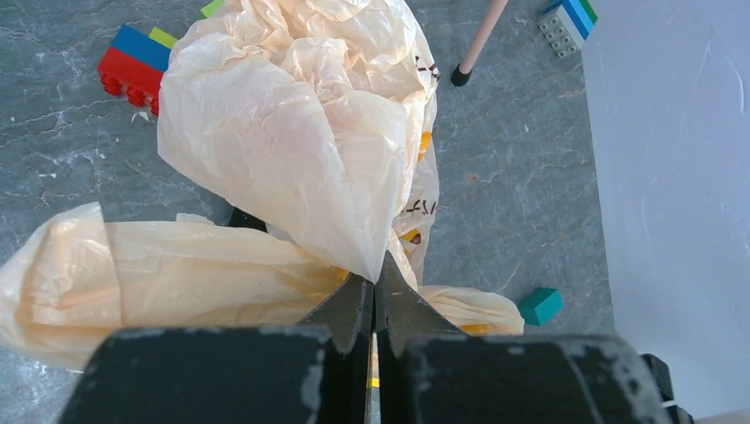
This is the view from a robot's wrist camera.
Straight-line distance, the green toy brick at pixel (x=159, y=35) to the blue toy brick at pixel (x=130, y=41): 21mm.
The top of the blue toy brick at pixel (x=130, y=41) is 32mm above the floor.
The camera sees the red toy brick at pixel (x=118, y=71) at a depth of 258mm.
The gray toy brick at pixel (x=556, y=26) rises 31mm from the floor.
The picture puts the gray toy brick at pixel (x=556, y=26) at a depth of 521mm.
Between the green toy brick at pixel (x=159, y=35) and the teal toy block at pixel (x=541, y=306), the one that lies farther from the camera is the teal toy block.
